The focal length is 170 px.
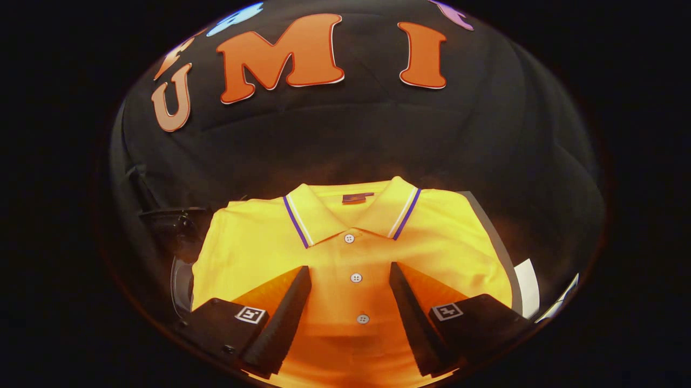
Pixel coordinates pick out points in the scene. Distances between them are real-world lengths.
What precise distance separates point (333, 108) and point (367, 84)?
0.448 ft

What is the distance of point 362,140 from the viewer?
56.7 cm

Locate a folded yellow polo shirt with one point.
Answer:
(351, 254)

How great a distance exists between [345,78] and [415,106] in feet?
0.82

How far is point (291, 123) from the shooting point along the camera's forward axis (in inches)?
19.39

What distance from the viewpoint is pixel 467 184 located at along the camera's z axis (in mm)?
752

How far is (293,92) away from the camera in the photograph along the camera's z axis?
1.352 feet

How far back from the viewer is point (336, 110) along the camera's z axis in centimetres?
47.7

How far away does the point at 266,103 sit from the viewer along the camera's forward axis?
0.42 m

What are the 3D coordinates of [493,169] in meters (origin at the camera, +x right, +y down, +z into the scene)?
(0.781, -0.173, 0.692)

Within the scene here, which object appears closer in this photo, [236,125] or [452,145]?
[236,125]

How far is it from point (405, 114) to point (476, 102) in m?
0.35

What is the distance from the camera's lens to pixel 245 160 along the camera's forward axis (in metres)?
0.56

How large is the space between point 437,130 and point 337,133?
368 mm

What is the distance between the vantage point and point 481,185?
0.77m

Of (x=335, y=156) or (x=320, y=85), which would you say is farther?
(x=335, y=156)

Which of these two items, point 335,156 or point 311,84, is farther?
point 335,156

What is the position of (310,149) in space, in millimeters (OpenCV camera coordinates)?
(-140, -191, 572)
